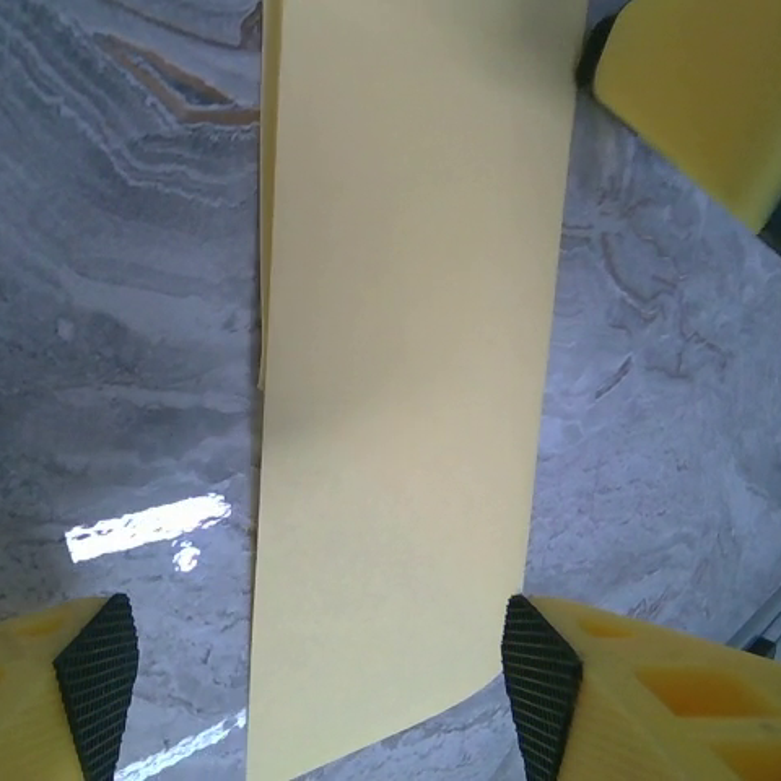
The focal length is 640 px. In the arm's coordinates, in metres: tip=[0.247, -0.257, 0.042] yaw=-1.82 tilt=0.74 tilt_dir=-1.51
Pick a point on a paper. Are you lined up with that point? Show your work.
Paper: pixel (427, 113)
Where the gripper would land, going straight down: (207, 555)
Error right in the image ≈ 0.052 m
Error up in the image ≈ 0.079 m
Image right, in the arm's axes = (cos(yaw), sin(yaw)) = (cos(-1.82), sin(-1.82)) = (-0.247, -0.969)
Image up, in the arm's axes = (-sin(yaw), cos(yaw)) = (0.969, -0.247)
Move = error right × image right + error up × image up = 0.052 × (-0.247, -0.969) + 0.079 × (0.969, -0.247) = (0.064, -0.070) m
Goal = tip + move = (0.247, -0.257) + (0.064, -0.070) = (0.311, -0.327) m
Distance to move = √(0.064² + (-0.070)²) = 0.095 m
Lined up (within 0.02 m)? 0.095 ≥ 0.02, so no
